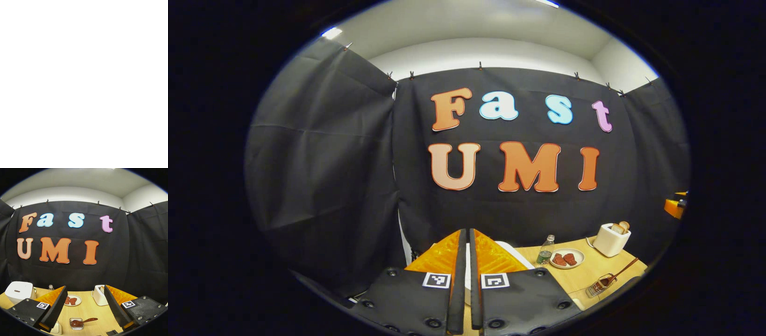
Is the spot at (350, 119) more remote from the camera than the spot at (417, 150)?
no
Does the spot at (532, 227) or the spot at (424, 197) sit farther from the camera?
the spot at (424, 197)
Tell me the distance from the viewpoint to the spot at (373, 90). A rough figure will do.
732 millimetres
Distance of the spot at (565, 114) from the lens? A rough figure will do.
741 millimetres
